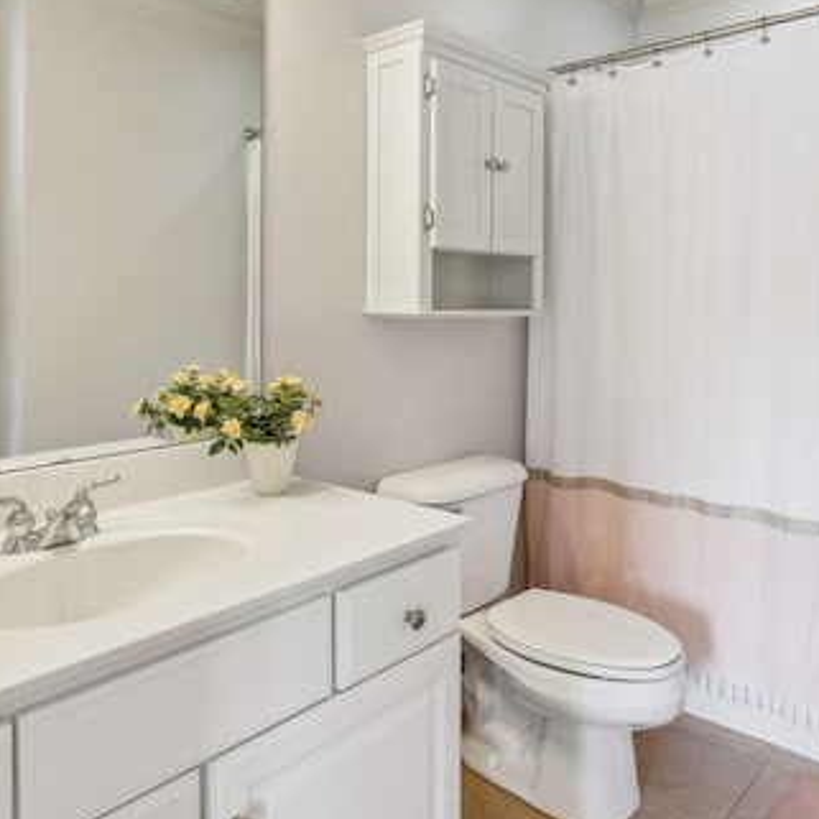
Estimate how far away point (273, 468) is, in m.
1.52
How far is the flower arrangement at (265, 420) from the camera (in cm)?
149.4
